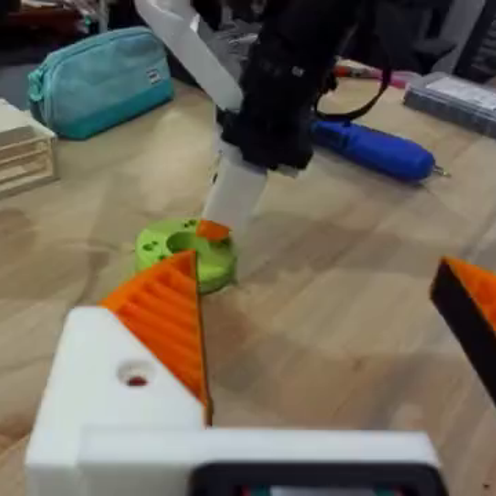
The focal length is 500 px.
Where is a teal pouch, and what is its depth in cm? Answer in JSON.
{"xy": [101, 81], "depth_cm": 61.6}
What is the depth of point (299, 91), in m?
0.336
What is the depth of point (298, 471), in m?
0.100
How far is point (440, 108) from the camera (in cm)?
79.6
